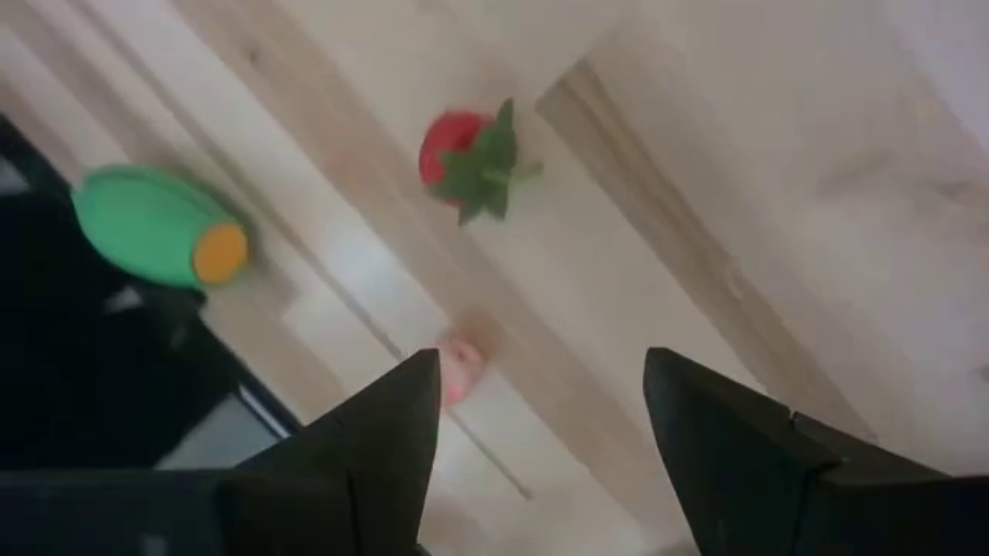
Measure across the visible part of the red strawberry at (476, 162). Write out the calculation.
Actual span ≈ 4.0 cm
Edge pixels: (454, 111), (500, 218)
Span in pixels = √((500 - 454)² + (218 - 111)²) = 116 px
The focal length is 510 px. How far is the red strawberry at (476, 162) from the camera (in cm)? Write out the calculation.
Distance = focal length · actual span / span in pixels = 510 · 4.0 / 116 = 17.6 cm
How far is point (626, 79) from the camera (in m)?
0.16
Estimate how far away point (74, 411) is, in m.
0.31
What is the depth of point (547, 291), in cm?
20.6
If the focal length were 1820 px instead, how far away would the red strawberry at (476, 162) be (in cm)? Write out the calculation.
Distance = focal length · actual span / span in pixels = 1820 · 4.0 / 116 = 62.8 cm
